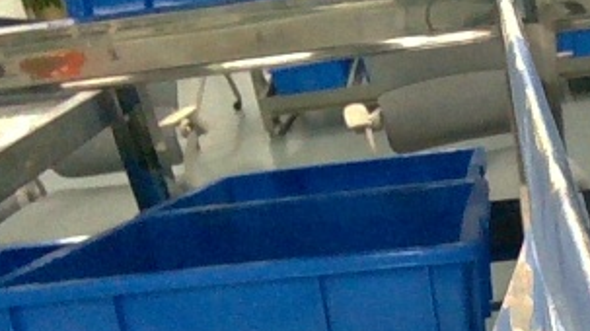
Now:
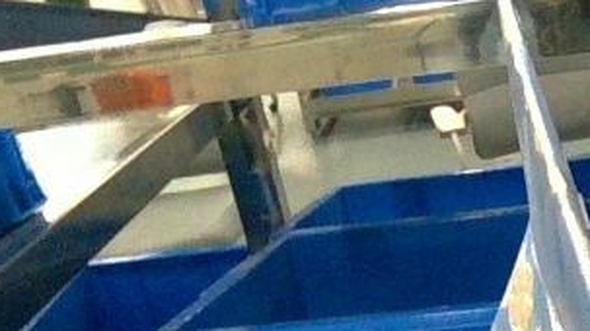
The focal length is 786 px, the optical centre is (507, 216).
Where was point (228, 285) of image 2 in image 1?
[65, 254]
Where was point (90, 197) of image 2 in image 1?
out of view
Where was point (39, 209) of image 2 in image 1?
out of view
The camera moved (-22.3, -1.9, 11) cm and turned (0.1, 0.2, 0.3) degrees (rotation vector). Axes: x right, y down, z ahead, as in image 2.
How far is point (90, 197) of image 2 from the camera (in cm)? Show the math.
Same point in image 1: out of view, so can't triangulate
Estimated depth ≈ 81.9 cm
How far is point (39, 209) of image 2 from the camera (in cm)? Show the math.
Same point in image 1: out of view, so can't triangulate
Estimated depth ≈ 81.1 cm
